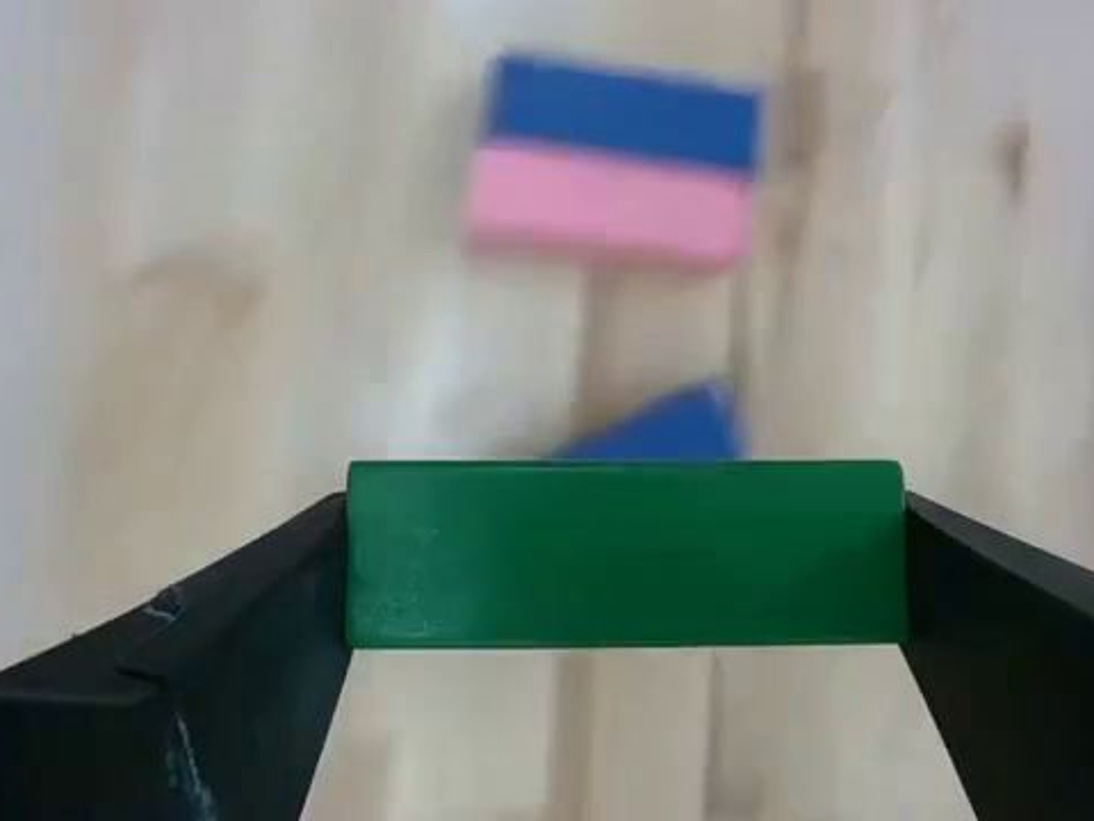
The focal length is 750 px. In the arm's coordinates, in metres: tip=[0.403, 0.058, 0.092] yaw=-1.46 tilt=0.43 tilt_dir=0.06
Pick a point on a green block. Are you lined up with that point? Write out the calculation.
Green block: at (625, 555)
Going straight down, the gripper lands at: (637, 531)
Offset right in the image ≈ -0.003 m
Offset up in the image ≈ -0.002 m
Image right, in the arm's axes = (cos(yaw), sin(yaw)) = (cos(-1.46), sin(-1.46)) = (0.111, -0.994)
Image up, in the arm's axes = (-sin(yaw), cos(yaw)) = (0.994, 0.111)
Move = offset right × image right + offset up × image up = -0.003 × (0.111, -0.994) + (-0.002) × (0.994, 0.111) = (-0.002, 0.003) m
Target = tip + move = (0.403, 0.058) + (-0.002, 0.003) = (0.401, 0.061) m
Distance to move = √((-0.002)² + 0.003²) = 0.004 m
Lined up (within 0.02 m)? 0.004 < 0.02, so yes
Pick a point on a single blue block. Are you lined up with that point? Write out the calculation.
Single blue block: at (666, 427)
Going straight down, the gripper lands at: (637, 531)
Offset right in the image ≈ 0.018 m
Offset up in the image ≈ 0.019 m
Image right, in the arm's axes = (cos(yaw), sin(yaw)) = (cos(-1.46), sin(-1.46)) = (0.111, -0.994)
Image up, in the arm's axes = (-sin(yaw), cos(yaw)) = (0.994, 0.111)
Move = offset right × image right + offset up × image up = 0.018 × (0.111, -0.994) + 0.019 × (0.994, 0.111) = (0.021, -0.016) m
Target = tip + move = (0.403, 0.058) + (0.021, -0.016) = (0.424, 0.042) m
Distance to move = √(0.021² + (-0.016)²) = 0.026 m
Lined up (within 0.02 m)? 0.026 ≥ 0.02, so no
